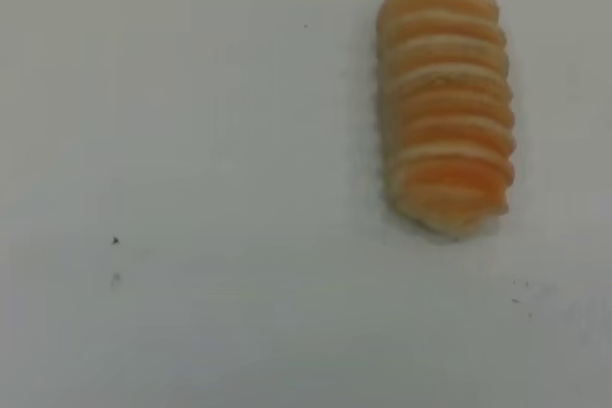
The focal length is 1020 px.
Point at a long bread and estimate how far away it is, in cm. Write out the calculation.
Pixel: (447, 104)
Opposite edges: (376, 105), (510, 101)
Span in pixels = sqrt((510 - 376)^2 + (105 - 101)^2) = 134 px
Real span: about 6.6 cm
Distance = focal length * real span / span in pixels = 1020 * 6.6 / 134 = 50.2 cm
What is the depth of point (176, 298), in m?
0.478
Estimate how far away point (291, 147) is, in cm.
51.6
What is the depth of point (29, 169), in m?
0.513
